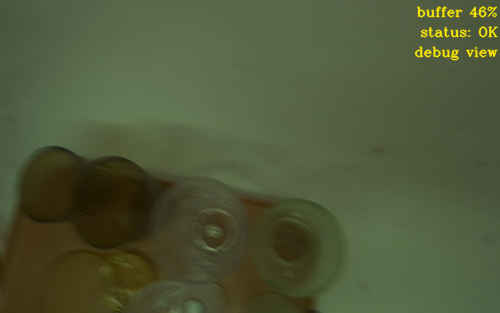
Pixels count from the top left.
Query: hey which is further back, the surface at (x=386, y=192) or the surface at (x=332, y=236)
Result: surface at (x=386, y=192)
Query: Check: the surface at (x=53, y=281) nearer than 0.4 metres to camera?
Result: yes
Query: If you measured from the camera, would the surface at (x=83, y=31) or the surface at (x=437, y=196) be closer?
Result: surface at (x=437, y=196)
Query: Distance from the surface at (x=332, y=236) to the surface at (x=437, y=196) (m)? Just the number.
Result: 0.150
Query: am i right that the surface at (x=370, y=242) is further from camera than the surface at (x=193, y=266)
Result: yes
